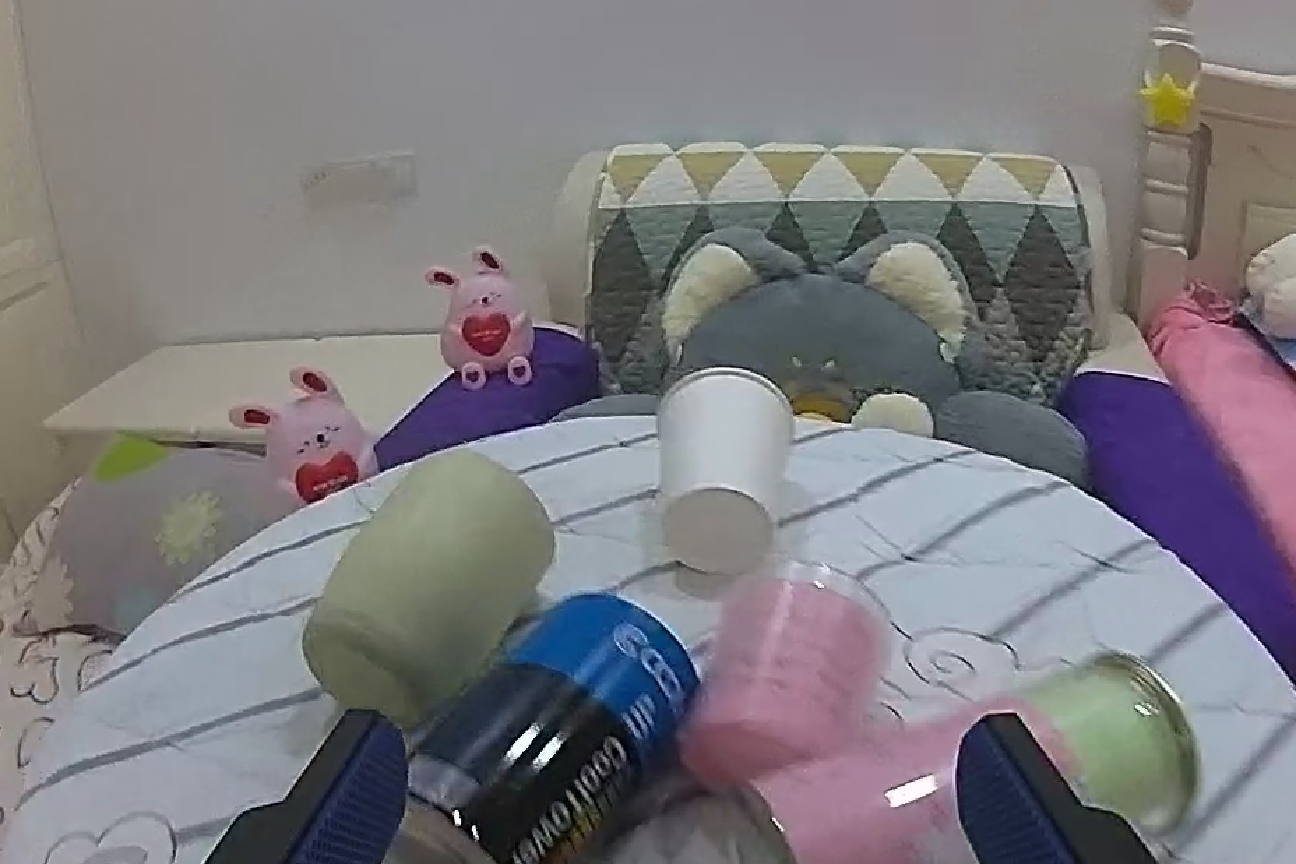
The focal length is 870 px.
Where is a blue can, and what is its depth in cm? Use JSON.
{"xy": [518, 776], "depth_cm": 23.2}
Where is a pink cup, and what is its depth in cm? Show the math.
Position in the image: (798, 663)
Edge pixels: (710, 659), (870, 708)
Apparent span = √((870 − 710)² + (708 − 659)²) = 167 px
True span ≈ 5.6 cm
Distance = focal length × true span ÷ apparent span = 870 × 5.6 ÷ 167 = 29.2 cm
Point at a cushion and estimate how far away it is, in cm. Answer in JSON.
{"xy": [152, 511], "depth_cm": 106.8}
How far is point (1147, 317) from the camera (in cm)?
109.4
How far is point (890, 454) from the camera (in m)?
0.491
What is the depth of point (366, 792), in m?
0.101
